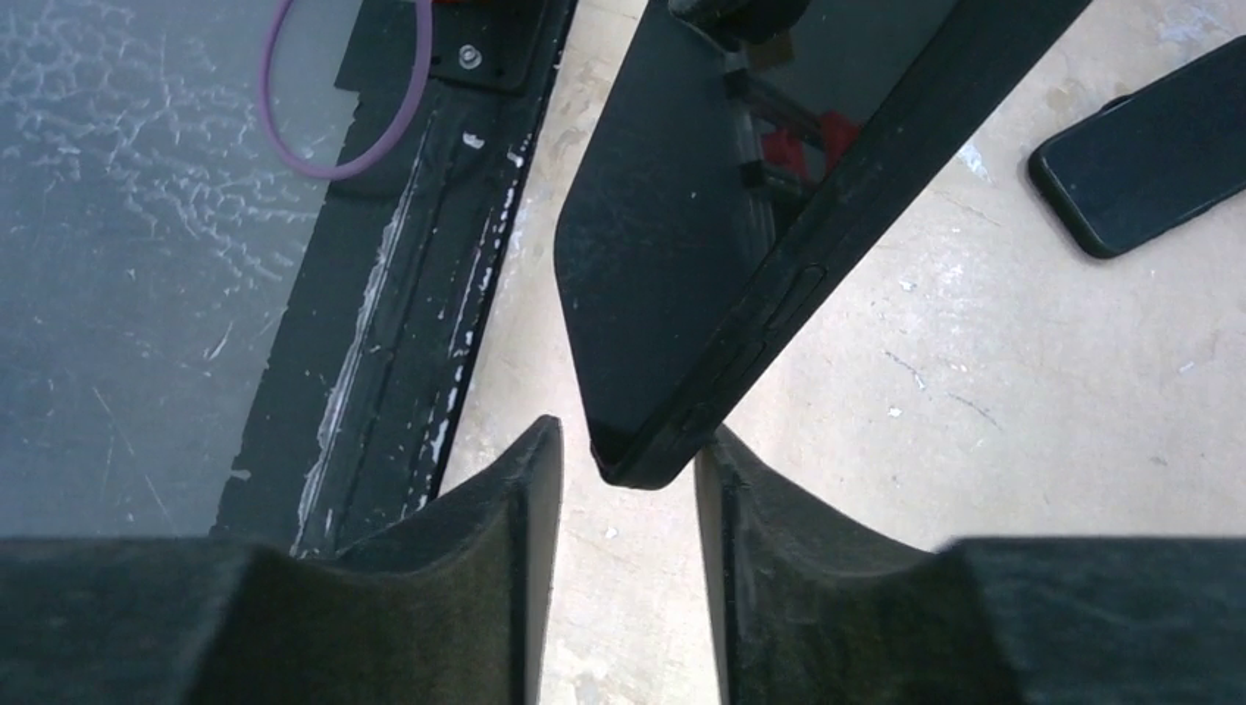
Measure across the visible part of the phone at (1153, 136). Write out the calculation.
Physical span ≈ 7.5 cm
Edges: (1131, 94), (1194, 215)
Span in pixels = √((1194 − 1131)² + (215 − 94)²) = 136 px
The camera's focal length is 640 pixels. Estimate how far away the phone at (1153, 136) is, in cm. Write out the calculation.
Distance = focal length × physical span / span in pixels = 640 × 7.5 / 136 = 35.3 cm
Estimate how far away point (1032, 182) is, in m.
0.358
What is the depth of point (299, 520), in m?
0.343
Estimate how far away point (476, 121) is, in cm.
38.1
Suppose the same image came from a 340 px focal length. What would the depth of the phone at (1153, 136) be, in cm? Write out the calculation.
Distance = focal length × physical span / span in pixels = 340 × 7.5 / 136 = 18.8 cm
